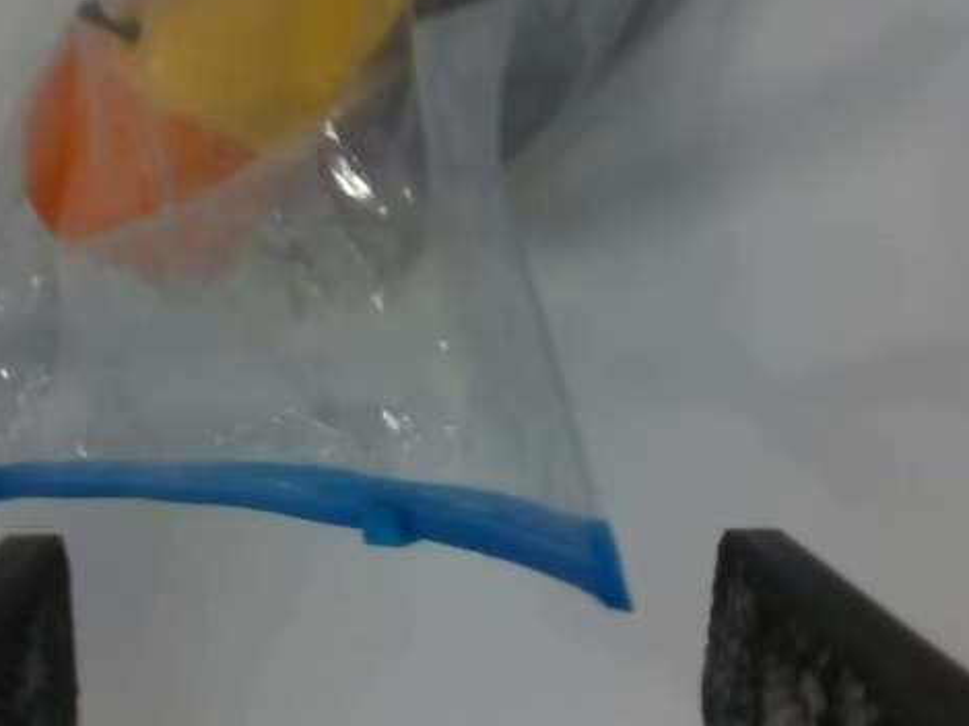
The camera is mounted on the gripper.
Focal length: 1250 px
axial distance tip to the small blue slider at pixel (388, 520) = 65mm
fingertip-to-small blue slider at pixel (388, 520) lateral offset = right: 5mm
